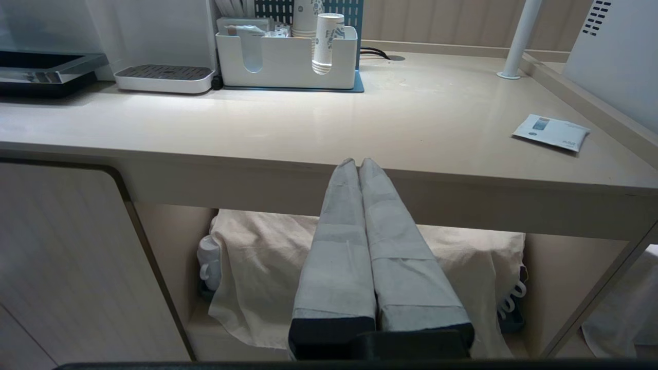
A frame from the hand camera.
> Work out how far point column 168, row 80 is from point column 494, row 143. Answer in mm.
618
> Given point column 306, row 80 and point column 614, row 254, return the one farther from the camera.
point column 306, row 80
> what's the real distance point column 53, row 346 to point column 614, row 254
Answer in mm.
1294
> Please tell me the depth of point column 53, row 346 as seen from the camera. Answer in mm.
886
